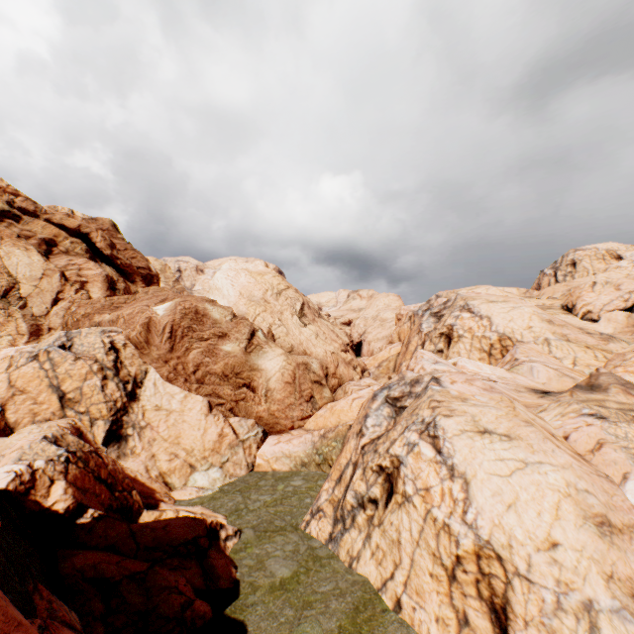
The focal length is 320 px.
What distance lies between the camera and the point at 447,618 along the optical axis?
356 inches

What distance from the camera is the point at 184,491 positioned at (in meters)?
19.6

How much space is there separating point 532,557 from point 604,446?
5694 mm

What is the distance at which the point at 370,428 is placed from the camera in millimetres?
15641

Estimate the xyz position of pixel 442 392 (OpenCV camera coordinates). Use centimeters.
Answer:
(535, 323, 1353)

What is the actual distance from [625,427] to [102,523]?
20.1m

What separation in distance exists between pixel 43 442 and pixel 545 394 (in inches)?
1027

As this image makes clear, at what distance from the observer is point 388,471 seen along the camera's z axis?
40.6ft

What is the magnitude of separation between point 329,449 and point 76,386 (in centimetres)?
1805

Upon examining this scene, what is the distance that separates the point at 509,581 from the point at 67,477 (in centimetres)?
1581

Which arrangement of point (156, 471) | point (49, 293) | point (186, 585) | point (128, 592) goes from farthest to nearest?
1. point (49, 293)
2. point (156, 471)
3. point (186, 585)
4. point (128, 592)

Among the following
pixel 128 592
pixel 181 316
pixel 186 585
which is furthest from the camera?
pixel 181 316

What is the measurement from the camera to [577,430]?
491 inches

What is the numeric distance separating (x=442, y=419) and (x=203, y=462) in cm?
1759

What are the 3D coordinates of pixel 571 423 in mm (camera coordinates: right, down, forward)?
(10376, 4349, 12945)

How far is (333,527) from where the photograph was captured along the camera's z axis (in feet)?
45.8

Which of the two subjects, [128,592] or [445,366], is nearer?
[128,592]

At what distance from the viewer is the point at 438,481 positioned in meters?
10.6

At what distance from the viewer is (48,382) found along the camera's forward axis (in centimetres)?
2141

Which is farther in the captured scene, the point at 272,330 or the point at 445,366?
the point at 272,330

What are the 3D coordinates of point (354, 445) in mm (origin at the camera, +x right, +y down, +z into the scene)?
(1805, 6235, 15406)

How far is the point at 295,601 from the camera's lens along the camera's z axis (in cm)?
1058

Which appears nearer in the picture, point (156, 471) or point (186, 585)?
point (186, 585)
